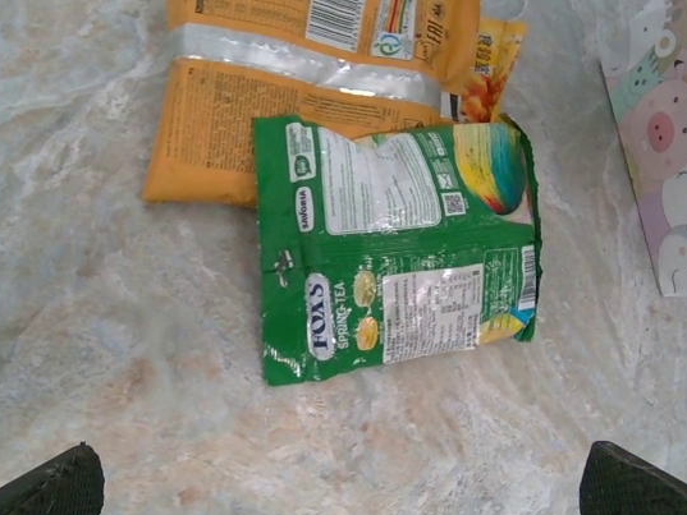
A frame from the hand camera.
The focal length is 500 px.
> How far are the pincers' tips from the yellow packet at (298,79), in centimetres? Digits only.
22.3
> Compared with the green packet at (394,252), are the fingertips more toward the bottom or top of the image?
bottom
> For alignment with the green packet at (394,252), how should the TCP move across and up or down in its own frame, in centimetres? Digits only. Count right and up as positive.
2.7, -2.1
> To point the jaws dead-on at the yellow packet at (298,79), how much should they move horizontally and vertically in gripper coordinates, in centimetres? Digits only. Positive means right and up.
-2.1, 5.5
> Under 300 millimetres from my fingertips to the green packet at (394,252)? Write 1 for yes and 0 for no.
1
